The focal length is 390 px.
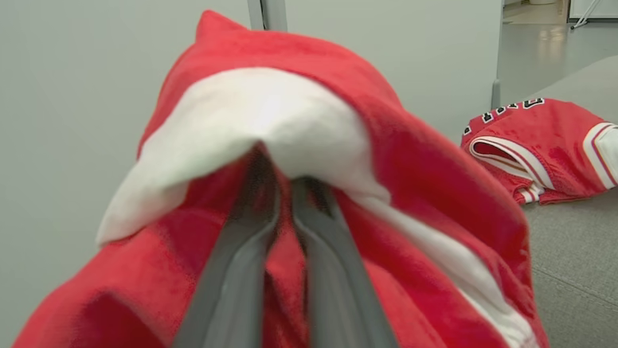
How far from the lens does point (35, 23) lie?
0.47 m

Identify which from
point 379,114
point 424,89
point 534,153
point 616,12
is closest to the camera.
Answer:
point 379,114

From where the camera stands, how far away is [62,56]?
19.75 inches

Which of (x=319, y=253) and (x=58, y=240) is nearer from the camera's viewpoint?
(x=319, y=253)

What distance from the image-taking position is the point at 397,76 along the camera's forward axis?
1.02 m

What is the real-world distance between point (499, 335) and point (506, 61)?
2.89m

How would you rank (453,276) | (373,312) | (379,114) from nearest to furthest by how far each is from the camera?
(373,312) → (379,114) → (453,276)

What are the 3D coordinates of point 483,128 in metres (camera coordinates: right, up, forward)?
(0.233, 0.062, 0.541)

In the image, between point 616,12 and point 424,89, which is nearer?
point 424,89

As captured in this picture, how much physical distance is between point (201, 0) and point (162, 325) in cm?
64.8

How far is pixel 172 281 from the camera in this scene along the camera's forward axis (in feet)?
0.26

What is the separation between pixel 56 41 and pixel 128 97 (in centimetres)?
12.9

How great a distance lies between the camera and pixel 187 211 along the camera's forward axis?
0.280ft

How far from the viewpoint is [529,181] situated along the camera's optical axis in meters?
0.48

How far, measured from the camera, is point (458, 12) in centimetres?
112.8

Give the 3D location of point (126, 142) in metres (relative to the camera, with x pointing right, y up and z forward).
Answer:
(-0.292, 0.050, 0.599)

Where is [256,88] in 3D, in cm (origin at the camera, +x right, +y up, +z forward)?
(-1.1, 1.7, 7.7)

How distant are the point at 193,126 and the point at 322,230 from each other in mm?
33

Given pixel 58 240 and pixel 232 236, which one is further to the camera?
pixel 58 240

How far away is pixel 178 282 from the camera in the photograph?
79mm

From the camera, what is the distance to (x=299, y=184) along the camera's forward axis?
0.08 m

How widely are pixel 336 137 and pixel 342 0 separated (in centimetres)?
84.1

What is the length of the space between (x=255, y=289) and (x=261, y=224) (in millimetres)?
14
